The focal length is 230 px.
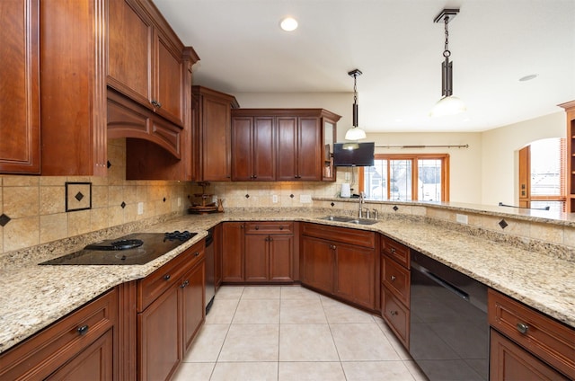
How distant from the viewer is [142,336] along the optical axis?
1.16 metres

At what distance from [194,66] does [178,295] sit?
254 centimetres

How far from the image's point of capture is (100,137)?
1127 mm

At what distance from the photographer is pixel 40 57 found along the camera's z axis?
3.48 feet

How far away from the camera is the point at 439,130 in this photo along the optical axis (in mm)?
6086

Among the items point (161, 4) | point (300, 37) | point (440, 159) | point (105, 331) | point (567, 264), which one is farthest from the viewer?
point (440, 159)

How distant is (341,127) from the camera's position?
141 inches

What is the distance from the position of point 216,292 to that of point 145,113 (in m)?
2.07

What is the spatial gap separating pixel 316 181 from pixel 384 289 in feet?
5.98

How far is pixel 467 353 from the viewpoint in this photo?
1.15 meters

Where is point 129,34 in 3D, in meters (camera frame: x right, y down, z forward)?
(-0.97, -0.95, 1.40)

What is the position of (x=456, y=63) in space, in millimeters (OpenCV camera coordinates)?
(1964, -1475, 2660)

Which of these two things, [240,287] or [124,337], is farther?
[240,287]

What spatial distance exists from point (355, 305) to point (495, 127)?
6.13m

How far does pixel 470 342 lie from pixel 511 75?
137 inches

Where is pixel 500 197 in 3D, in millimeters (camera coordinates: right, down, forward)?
(5241, 166, 5633)

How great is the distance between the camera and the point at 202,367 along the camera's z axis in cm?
164

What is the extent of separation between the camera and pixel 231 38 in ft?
7.14

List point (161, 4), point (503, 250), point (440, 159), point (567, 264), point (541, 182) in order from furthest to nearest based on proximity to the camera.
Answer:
1. point (440, 159)
2. point (541, 182)
3. point (161, 4)
4. point (503, 250)
5. point (567, 264)

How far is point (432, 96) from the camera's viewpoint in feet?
12.1

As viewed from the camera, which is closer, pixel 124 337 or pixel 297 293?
pixel 124 337

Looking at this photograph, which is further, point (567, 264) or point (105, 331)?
point (567, 264)

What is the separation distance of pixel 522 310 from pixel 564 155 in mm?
6073
